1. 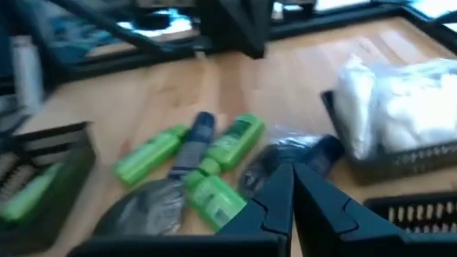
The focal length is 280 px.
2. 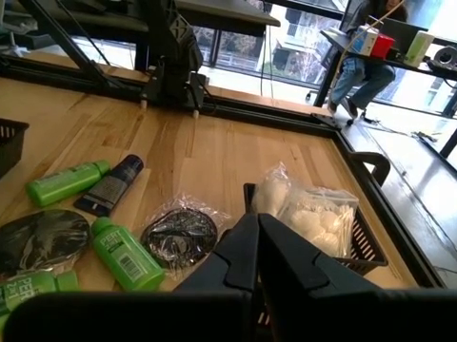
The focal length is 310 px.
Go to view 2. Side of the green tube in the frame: left.
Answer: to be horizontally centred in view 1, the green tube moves right.
